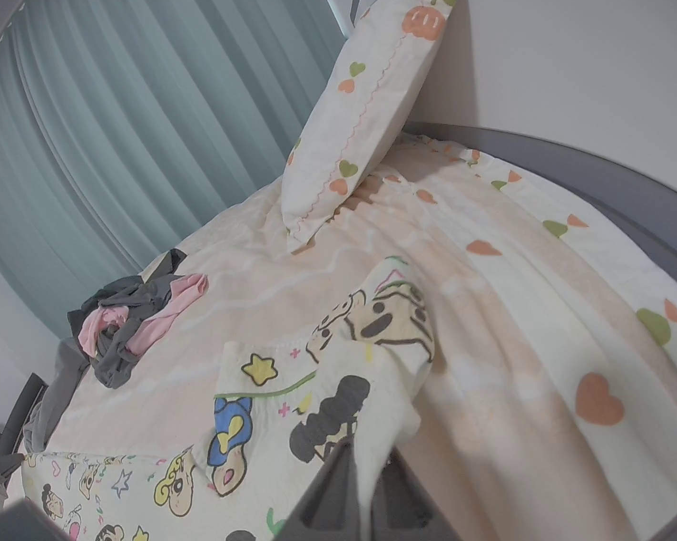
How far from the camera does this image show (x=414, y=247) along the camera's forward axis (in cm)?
18.5

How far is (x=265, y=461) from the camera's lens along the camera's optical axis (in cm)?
9.0

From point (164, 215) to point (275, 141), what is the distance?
753 millimetres

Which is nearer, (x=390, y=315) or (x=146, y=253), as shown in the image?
(x=390, y=315)

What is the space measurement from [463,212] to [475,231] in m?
0.045

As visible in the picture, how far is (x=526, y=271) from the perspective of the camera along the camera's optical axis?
11.4 centimetres

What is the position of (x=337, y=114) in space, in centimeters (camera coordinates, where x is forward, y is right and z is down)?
(28.4, -0.4, -19.4)

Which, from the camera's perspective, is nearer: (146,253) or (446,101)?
(446,101)

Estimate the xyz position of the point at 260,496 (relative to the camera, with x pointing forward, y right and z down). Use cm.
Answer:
(8.0, -3.8, 9.8)

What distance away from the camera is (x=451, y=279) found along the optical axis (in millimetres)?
137

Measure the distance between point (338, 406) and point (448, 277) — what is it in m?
0.099

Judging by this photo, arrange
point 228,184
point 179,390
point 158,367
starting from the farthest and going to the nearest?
point 228,184, point 158,367, point 179,390

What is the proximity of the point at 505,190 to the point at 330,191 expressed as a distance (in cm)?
20.3

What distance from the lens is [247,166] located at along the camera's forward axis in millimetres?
1226

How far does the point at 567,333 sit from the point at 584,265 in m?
0.069

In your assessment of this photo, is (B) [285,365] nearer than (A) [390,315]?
No

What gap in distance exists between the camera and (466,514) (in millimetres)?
51

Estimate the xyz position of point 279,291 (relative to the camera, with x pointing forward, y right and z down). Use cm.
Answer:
(23.7, -5.8, 2.0)

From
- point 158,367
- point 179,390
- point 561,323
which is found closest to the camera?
point 561,323

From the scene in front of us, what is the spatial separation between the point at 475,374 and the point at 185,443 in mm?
186

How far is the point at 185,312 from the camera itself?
1.029ft

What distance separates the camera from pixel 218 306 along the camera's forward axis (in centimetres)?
26.3

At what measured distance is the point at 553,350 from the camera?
7.9 centimetres
